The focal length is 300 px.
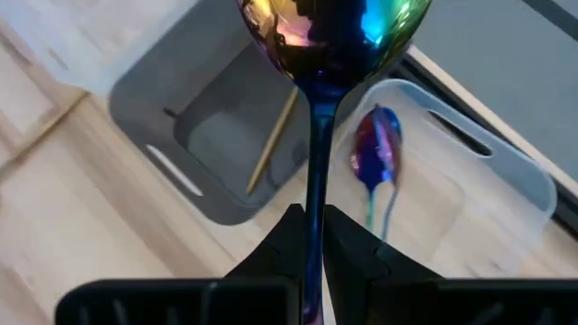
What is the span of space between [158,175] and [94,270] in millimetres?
107

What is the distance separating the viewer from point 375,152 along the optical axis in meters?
0.250

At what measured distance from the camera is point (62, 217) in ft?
0.948

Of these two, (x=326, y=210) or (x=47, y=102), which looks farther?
(x=47, y=102)

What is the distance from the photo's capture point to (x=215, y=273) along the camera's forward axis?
0.277 meters

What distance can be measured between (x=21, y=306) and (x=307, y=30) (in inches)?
14.55

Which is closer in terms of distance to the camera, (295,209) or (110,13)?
(295,209)

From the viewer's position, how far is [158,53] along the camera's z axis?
8.94 inches

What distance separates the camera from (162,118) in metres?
0.277

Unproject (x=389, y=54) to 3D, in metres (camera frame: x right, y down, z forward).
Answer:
(0.026, -0.028, 0.077)

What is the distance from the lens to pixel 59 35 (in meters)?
0.317

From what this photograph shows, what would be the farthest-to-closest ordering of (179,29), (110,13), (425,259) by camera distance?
(110,13)
(425,259)
(179,29)

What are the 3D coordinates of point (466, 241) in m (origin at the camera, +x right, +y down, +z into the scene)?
(0.165, 0.073, 0.274)

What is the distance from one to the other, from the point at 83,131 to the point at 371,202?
29.7 cm

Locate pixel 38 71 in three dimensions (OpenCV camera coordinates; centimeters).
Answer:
(-26.6, -9.6, 31.2)

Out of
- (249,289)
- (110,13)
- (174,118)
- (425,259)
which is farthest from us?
(110,13)

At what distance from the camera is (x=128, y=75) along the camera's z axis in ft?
0.719

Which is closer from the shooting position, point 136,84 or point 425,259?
point 136,84

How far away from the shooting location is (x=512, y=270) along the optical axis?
10.59 inches

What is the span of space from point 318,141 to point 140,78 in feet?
0.654

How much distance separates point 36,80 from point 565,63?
110.2 centimetres

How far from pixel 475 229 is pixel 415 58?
168mm

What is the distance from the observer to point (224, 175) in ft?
0.947
